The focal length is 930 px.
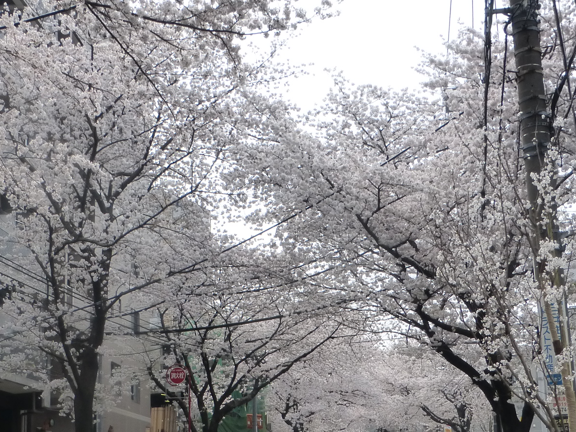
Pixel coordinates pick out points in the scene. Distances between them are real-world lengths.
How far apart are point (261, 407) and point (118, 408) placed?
64.0ft

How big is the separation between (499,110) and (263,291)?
28.4 ft

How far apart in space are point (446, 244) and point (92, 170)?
30.5 feet

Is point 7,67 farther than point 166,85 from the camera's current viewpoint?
No

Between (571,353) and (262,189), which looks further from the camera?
(262,189)

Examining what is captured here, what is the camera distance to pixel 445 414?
63.7 m

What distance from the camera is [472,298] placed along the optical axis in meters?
14.4

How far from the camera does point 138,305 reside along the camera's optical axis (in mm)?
30163

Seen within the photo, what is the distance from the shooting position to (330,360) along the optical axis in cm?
4241

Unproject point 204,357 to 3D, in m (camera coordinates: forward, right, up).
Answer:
(33.50, -3.08, -5.20)

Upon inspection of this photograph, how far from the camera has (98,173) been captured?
21822 mm

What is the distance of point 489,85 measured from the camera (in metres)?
16.3

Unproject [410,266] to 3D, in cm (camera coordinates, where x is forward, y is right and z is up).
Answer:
(2096, 275, -115)

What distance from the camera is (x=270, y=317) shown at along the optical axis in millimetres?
25006

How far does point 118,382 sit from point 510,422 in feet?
42.8

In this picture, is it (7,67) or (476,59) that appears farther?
(476,59)

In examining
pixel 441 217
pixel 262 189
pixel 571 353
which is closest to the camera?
pixel 571 353

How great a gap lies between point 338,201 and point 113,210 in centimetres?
582

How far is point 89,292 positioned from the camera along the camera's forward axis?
24.3 meters

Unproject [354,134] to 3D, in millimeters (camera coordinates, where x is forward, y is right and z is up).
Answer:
(22626, 1597, 1932)

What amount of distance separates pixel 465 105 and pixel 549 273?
1243 cm

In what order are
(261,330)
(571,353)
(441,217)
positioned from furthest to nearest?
(261,330)
(441,217)
(571,353)

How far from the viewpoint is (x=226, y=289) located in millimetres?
24242
